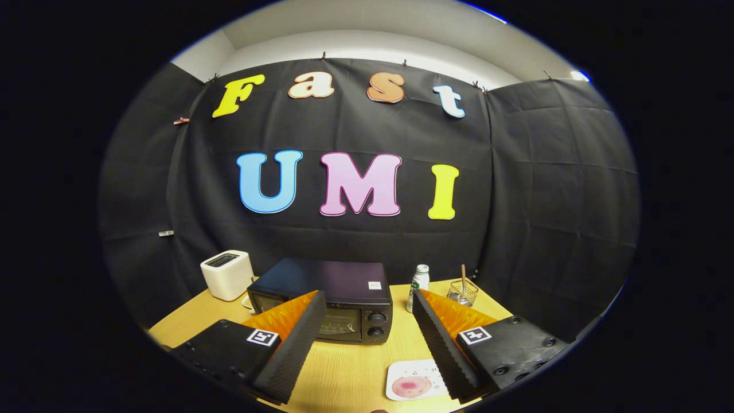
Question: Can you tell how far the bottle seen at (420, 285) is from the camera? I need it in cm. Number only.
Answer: 51.6

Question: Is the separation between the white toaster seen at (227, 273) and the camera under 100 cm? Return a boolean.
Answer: True

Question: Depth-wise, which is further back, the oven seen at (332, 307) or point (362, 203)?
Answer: point (362, 203)

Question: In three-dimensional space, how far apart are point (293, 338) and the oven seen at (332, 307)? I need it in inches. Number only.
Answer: 11.7

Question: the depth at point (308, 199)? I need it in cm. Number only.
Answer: 78.3

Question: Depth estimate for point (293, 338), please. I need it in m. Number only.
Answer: 0.070

